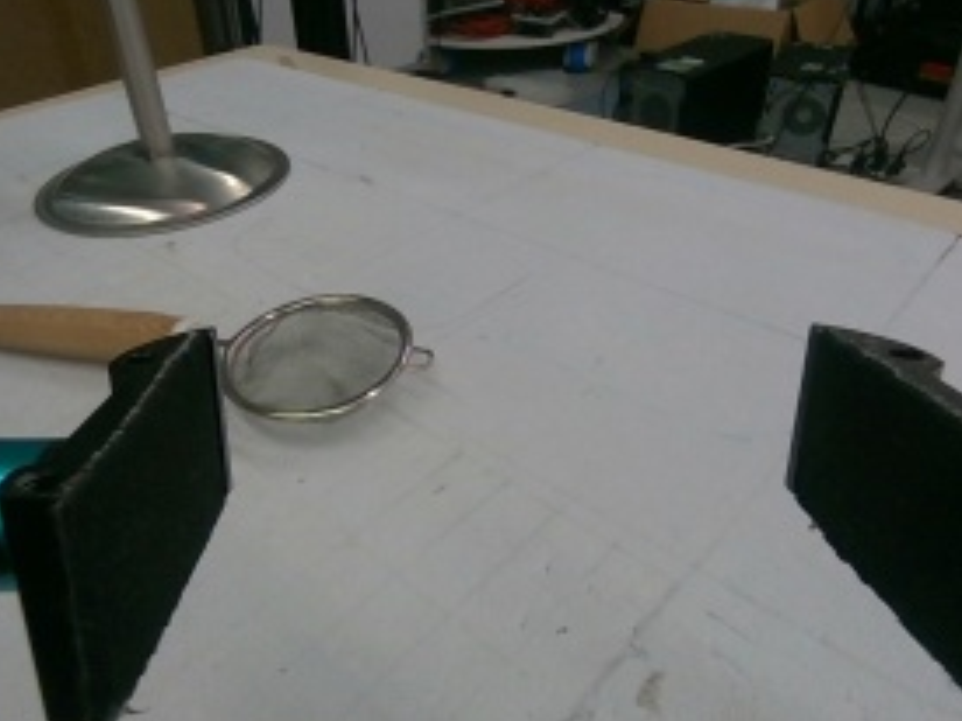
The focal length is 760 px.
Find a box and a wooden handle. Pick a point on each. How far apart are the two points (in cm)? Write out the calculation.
Box: at (680, 19), depth ~ 262.8 cm
Wooden handle: at (40, 330), depth ~ 29.5 cm
Offset in the image plane ~ 151.2 cm
Depth offset = 262.8 - 29.5 = 233.3 cm
Straight-line distance = sqrt(offset in the image plane**2 + depth offset**2) = sqrt(151.2**2 + 233.3**2) = 278.0 cm
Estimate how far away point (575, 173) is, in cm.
43.7
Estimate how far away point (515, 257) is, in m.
0.356
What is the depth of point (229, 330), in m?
0.317
